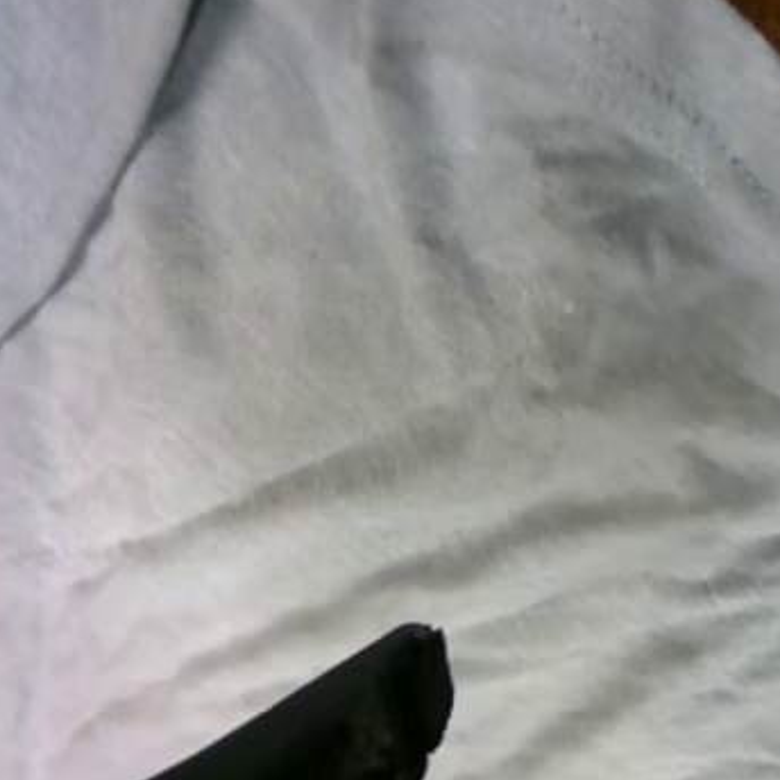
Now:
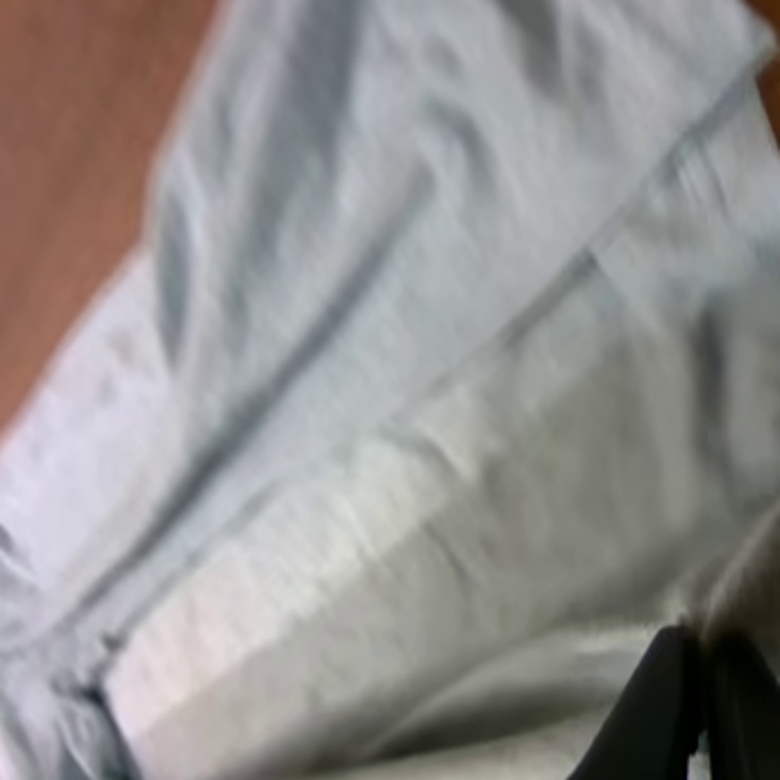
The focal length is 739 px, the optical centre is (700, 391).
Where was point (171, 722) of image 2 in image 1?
out of view
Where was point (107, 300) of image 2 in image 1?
out of view
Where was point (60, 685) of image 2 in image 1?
out of view
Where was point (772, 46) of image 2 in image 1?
out of view
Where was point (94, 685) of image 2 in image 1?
out of view
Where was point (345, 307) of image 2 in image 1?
out of view
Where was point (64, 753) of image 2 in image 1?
out of view
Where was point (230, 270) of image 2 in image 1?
out of view
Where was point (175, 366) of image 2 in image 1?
out of view
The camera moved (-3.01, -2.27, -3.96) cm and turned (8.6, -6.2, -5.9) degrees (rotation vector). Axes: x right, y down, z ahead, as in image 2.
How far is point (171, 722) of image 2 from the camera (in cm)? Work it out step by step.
In image 1: out of view, so can't triangulate
Depth ≈ 35.2 cm
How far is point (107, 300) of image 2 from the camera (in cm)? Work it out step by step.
In image 1: out of view, so can't triangulate
Depth ≈ 27.6 cm
